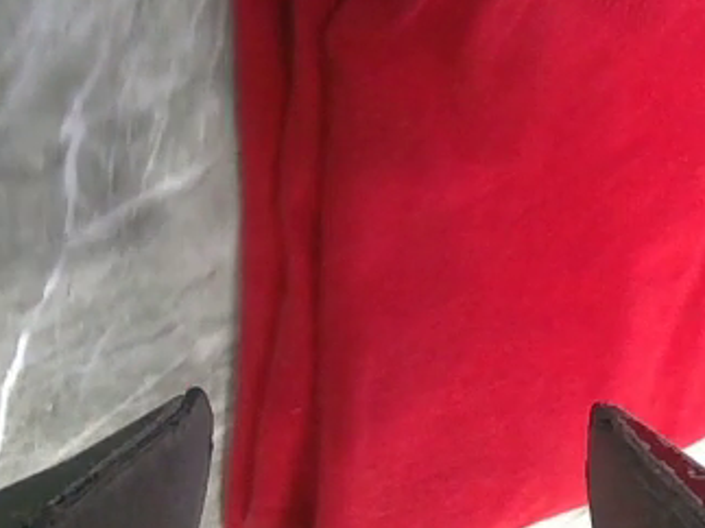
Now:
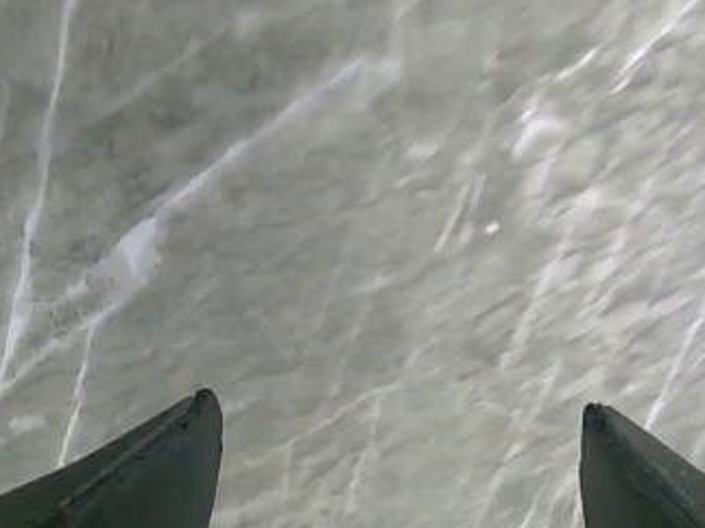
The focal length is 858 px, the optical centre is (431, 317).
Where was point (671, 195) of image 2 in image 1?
hidden
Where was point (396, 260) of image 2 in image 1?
hidden
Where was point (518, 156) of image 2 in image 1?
hidden
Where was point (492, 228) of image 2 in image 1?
hidden
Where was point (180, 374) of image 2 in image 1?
out of view
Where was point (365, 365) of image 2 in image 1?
out of view
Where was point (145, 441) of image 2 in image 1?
on the gripper
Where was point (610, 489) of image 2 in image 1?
on the gripper
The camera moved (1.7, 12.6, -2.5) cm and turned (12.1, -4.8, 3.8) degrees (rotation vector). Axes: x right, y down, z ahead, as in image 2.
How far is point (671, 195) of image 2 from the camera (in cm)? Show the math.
Match in image 1: hidden, so can't triangulate
Depth ≈ 34.2 cm
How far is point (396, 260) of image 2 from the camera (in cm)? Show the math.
Match in image 1: hidden, so can't triangulate
Depth ≈ 27.8 cm
